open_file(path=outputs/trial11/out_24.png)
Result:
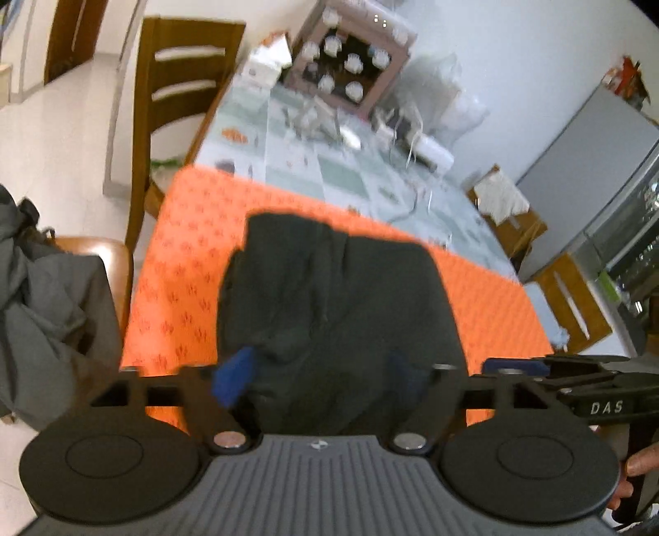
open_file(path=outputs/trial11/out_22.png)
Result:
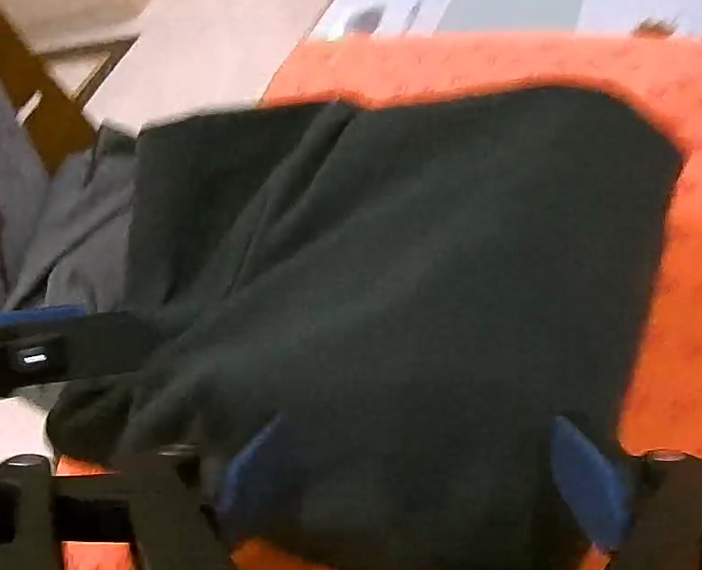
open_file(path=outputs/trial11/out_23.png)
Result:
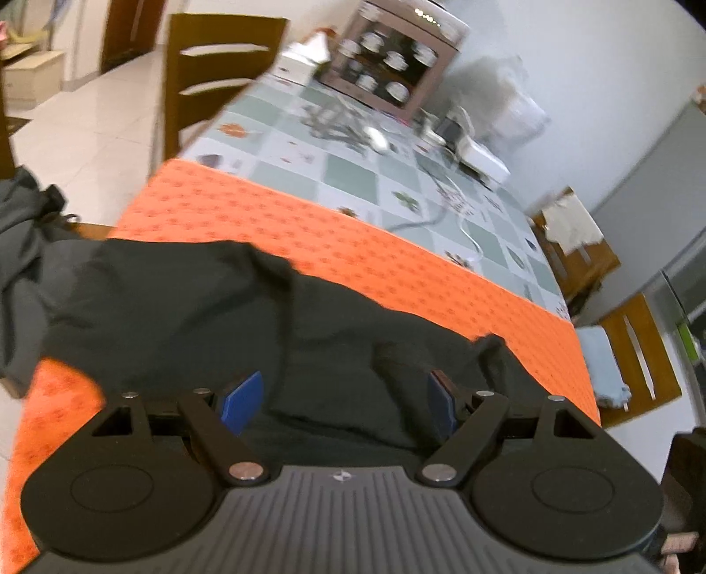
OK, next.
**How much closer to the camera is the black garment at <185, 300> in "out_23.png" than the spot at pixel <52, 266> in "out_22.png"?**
0.514 m.

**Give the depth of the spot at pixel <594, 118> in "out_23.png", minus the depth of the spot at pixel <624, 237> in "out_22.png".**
0.679 m.

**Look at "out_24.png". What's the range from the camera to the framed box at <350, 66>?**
Approximately 0.700 m.

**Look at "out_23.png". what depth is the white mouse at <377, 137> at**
Approximately 0.613 m.

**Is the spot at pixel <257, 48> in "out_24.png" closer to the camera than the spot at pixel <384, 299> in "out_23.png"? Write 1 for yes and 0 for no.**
0

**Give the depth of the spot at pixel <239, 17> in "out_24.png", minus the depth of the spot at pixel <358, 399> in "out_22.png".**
0.518 m.

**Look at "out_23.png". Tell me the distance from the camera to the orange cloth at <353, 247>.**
Approximately 0.409 m.

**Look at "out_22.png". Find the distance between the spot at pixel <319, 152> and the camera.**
Approximately 0.263 m.

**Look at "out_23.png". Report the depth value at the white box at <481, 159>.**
Approximately 0.751 m.

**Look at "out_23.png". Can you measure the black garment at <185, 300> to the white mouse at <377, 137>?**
Approximately 0.523 m.

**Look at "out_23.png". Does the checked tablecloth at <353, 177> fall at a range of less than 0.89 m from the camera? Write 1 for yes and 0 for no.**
1

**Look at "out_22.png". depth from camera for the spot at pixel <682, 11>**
Approximately 0.368 m.

